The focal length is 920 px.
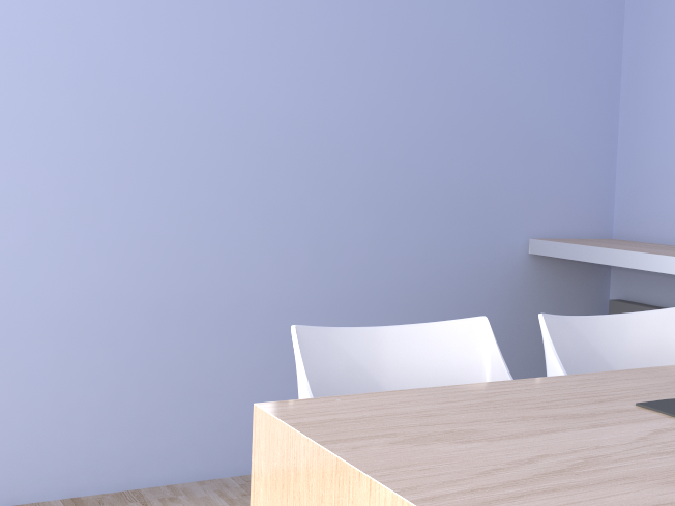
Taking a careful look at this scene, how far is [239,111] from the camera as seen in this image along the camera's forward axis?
3146 millimetres

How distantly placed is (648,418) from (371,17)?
2277mm

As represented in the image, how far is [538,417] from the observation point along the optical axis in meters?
1.37

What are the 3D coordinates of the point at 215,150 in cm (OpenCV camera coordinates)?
(-41, -35, 312)

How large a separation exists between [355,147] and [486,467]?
2325mm

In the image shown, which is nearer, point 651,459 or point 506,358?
point 651,459

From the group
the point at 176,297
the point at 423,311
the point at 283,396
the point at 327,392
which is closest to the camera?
the point at 327,392

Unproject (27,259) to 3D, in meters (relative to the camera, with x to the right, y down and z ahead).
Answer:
(-0.95, 0.02, 2.89)

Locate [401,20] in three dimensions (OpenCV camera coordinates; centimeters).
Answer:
(24, -87, 339)

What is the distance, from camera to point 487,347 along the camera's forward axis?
6.11 feet

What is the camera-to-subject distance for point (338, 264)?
3371 millimetres

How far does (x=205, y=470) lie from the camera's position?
3213 millimetres

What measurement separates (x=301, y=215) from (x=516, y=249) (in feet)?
3.20

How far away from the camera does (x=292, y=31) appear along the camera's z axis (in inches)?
126

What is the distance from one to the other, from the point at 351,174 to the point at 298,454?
218 centimetres

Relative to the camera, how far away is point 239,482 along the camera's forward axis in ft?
10.5

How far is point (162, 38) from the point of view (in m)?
3.00

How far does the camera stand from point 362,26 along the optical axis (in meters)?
3.33

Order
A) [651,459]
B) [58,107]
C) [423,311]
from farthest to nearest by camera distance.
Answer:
[423,311]
[58,107]
[651,459]

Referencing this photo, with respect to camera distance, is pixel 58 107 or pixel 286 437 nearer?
pixel 286 437

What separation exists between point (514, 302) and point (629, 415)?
2368 millimetres

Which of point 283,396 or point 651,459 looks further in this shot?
point 283,396

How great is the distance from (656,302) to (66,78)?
2441 millimetres
